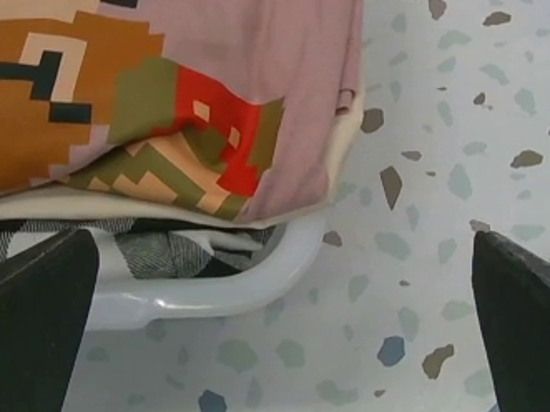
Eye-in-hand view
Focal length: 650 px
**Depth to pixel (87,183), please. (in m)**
About 0.234 m.

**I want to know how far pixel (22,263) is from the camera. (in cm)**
About 12.4 cm.

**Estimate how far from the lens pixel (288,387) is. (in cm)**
About 31.5 cm.

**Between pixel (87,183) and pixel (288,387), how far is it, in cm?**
About 14.4 cm.

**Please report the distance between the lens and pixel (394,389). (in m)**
About 0.309 m.

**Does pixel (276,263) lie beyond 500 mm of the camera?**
No.

